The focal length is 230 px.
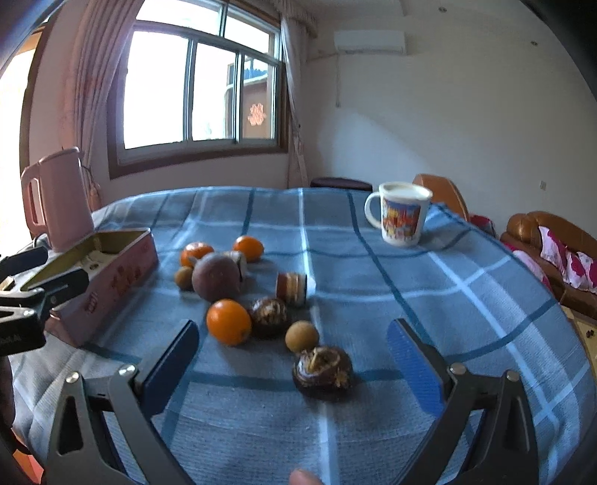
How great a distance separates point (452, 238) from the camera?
0.326 meters

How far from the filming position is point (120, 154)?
936mm

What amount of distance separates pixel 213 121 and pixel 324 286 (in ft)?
6.058

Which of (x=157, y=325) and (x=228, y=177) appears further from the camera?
(x=228, y=177)

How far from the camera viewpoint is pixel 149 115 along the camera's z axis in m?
1.058

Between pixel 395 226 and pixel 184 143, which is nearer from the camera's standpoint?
pixel 395 226

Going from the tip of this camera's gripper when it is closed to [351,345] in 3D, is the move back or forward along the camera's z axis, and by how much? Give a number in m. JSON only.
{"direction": "forward", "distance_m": 0.052}

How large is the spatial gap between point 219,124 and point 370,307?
192.9 centimetres

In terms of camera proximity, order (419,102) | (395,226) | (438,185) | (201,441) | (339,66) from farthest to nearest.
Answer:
(339,66)
(419,102)
(438,185)
(395,226)
(201,441)

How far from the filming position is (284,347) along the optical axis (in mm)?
180

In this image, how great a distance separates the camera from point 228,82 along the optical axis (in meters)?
1.502

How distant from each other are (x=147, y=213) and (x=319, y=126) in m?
2.493

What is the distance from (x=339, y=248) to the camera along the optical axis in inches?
14.11

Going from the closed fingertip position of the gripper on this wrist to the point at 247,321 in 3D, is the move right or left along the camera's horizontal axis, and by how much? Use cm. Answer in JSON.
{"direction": "left", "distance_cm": 3.7}

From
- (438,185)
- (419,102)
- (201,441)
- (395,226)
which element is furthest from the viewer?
(419,102)

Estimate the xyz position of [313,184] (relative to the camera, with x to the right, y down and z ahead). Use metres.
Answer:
(0.219, -0.697, 2.154)

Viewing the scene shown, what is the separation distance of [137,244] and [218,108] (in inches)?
71.14

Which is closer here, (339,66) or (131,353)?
(131,353)

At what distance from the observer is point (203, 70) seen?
48.72 inches

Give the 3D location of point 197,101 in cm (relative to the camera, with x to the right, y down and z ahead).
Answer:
(-71.2, -116.8, 133.4)

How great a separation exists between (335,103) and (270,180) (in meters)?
1.201

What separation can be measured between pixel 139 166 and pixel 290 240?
48.30 inches

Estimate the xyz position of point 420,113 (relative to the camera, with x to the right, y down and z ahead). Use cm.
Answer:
(134.1, -146.9, 175.3)

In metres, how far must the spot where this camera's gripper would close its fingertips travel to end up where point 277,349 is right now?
0.066

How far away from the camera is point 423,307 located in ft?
0.727

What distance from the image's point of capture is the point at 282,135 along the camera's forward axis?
224.2cm

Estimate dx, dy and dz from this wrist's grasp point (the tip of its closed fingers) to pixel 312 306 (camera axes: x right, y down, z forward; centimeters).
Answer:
(1.9, 1.5, 9.5)
